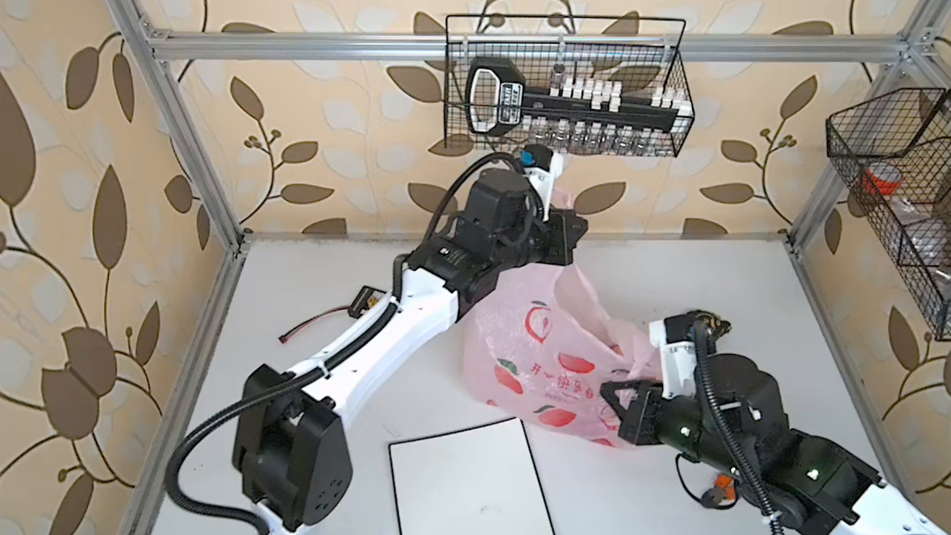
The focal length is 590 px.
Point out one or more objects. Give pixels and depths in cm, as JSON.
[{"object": "red-capped item in basket", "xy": [882, 183], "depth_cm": 90.4}, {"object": "black tool set in basket", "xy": [565, 114], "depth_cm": 86.7}]
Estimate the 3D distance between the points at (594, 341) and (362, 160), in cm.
59.2
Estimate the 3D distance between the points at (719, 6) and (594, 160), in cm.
33.5
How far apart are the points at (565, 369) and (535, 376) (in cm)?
4.4
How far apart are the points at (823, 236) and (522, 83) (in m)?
0.752
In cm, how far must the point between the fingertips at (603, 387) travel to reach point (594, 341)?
7.6
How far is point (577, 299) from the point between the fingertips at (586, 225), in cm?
11.0
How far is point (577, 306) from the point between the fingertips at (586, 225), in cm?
11.9
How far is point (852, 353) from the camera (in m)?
1.101
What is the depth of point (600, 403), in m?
0.873
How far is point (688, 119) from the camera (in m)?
0.849
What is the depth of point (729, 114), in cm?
104.6
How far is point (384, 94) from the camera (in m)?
1.015
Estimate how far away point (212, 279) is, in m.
1.230
